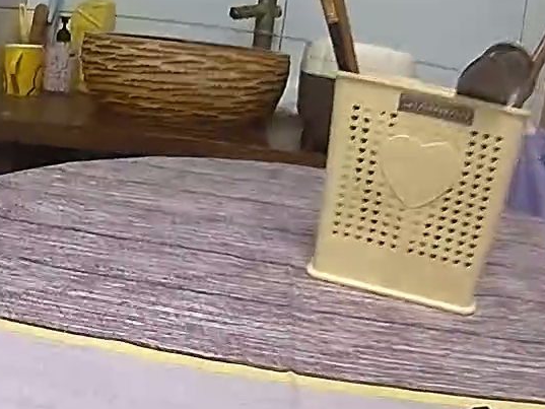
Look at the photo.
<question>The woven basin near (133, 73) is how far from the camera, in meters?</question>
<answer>It's roughly 0.987 m from the lens.</answer>
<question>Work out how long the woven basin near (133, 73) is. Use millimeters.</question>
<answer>It's 348 mm long.</answer>
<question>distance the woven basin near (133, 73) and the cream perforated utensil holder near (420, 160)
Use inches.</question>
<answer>That's roughly 26.3 in.</answer>
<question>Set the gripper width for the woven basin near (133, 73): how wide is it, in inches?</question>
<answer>It measures about 5.1 in.</answer>
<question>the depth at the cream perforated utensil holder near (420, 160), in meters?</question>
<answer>Roughly 0.411 m.</answer>
